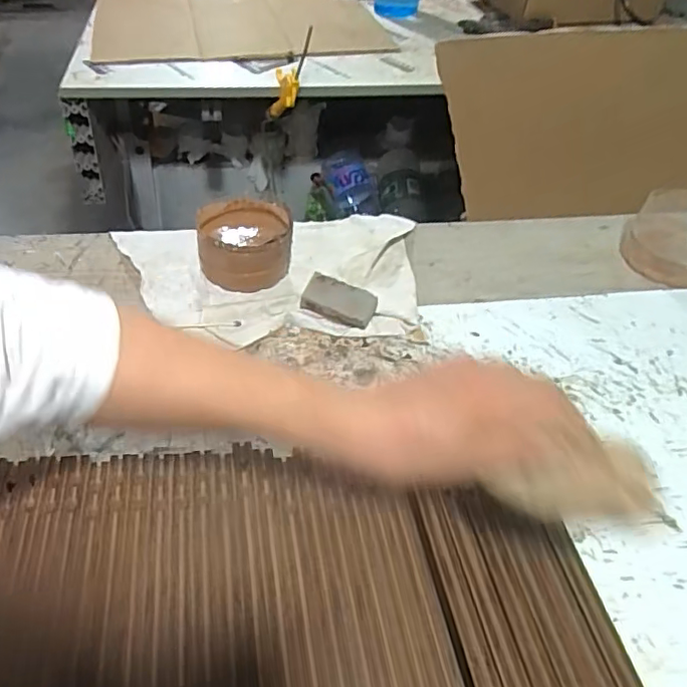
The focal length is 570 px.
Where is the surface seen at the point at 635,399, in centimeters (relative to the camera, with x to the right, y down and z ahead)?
(25.7, 5.1, 57.8)

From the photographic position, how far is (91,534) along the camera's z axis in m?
0.354

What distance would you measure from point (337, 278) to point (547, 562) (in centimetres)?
31.8

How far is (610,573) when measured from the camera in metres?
0.453

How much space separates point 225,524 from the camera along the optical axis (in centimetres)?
37.8

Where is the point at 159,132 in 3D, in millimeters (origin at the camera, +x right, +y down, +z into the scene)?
(-510, -573, 1461)

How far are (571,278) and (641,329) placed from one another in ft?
0.346

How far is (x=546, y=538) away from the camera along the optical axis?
1.337ft

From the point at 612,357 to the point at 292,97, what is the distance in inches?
28.34

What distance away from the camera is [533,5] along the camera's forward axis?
1338 mm

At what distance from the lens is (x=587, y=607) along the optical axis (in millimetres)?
385

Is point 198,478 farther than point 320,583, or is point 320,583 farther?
point 198,478

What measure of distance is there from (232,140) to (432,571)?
1382 mm

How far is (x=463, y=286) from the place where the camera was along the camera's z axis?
67.1 centimetres

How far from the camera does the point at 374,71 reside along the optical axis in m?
1.184

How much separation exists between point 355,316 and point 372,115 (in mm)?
1206

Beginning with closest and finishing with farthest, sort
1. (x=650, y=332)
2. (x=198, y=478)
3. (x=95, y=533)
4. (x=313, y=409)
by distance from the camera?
1. (x=313, y=409)
2. (x=95, y=533)
3. (x=198, y=478)
4. (x=650, y=332)

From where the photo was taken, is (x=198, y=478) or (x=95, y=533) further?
(x=198, y=478)

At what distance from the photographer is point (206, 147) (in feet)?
4.980

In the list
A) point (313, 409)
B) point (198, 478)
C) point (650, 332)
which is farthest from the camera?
point (650, 332)

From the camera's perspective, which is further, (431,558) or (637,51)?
(637,51)

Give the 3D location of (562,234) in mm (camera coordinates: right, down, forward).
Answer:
(260, -136, 764)

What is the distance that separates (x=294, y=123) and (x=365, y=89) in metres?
0.410
